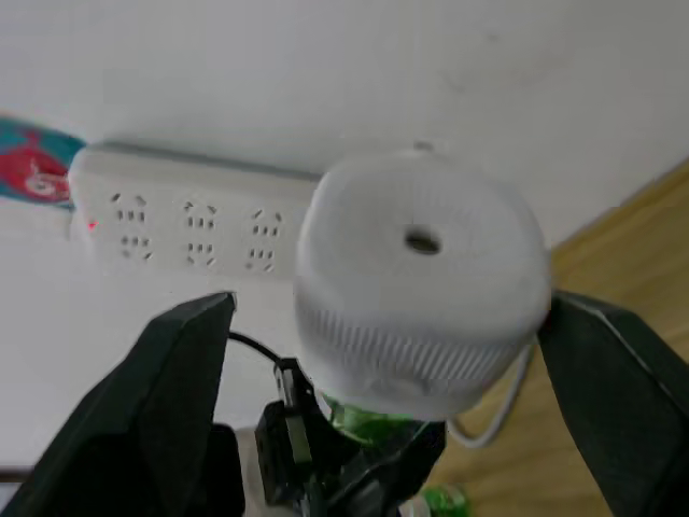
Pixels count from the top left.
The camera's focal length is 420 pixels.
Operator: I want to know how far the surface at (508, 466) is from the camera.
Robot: 40.5 centimetres.
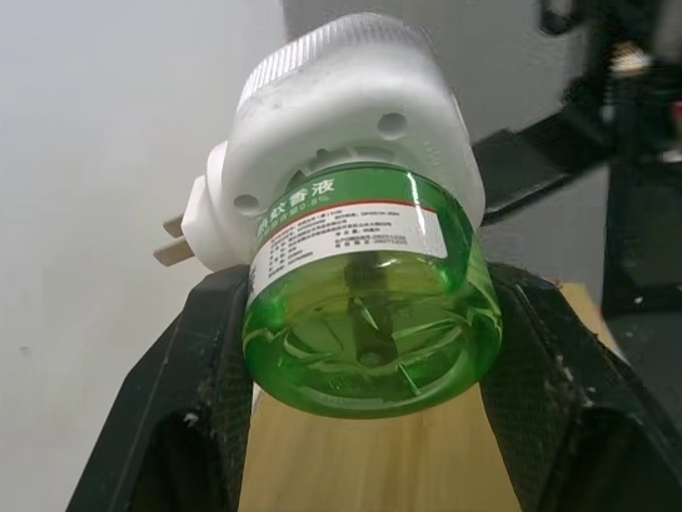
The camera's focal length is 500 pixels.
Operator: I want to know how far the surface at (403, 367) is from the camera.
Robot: 8.0 centimetres.
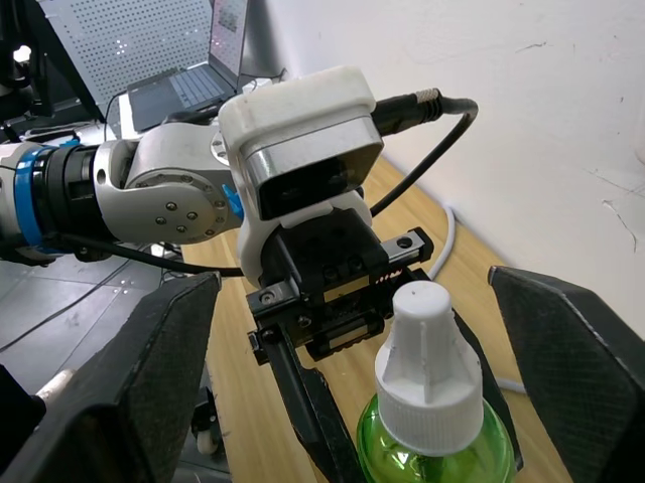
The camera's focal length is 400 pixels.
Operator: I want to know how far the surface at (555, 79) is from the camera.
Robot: 29.1 centimetres.
